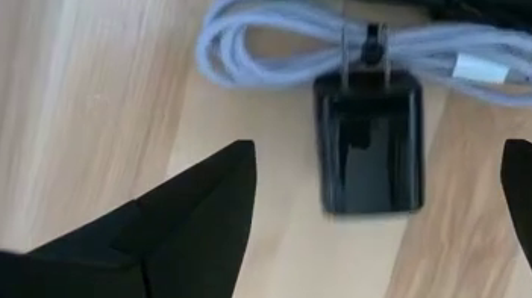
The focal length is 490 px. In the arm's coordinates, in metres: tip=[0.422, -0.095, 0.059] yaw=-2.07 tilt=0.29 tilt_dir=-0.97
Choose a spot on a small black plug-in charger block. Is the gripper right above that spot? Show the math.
Small black plug-in charger block: at (369, 102)
Spot straight below the gripper: (360, 134)
Offset right in the picture ~ 0.002 m
Offset up in the picture ~ 0.009 m
Picture right, in the arm's axes = (cos(yaw), sin(yaw)) = (cos(-2.07), sin(-2.07)) = (-0.479, -0.878)
Picture up, in the arm's axes = (-sin(yaw), cos(yaw)) = (0.878, -0.479)
Move = offset right * picture right + offset up * picture up = 0.002 * (-0.479, -0.878) + 0.009 * (0.878, -0.479) = (0.007, -0.006) m
Goal = tip + move = (0.422, -0.095) + (0.007, -0.006) = (0.429, -0.101) m
Length of the move = sqrt(0.007**2 + (-0.006)**2) = 0.009 m
Lined up (within 0.02 m)? 0.009 < 0.02, so yes
